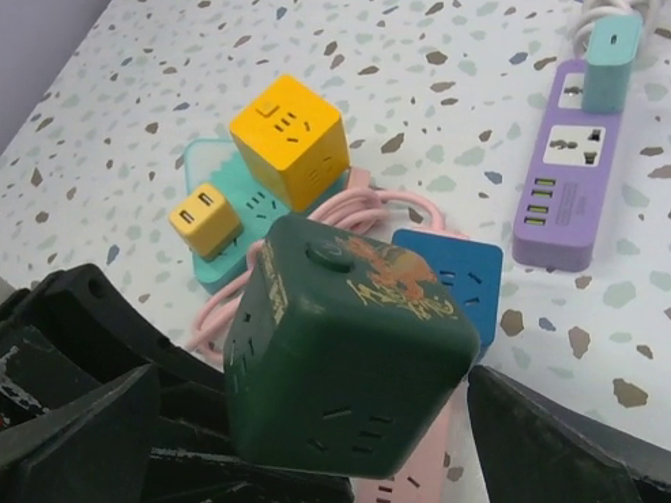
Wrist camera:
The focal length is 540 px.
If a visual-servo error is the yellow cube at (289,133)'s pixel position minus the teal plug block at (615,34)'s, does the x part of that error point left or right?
left

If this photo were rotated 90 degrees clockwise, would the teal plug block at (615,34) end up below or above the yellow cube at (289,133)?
below

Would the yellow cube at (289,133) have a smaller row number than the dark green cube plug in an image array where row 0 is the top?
yes

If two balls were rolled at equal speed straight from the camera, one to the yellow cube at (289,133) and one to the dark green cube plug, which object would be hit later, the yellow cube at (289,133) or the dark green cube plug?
the yellow cube

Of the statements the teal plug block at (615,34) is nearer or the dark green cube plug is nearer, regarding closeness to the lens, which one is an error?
the teal plug block is nearer

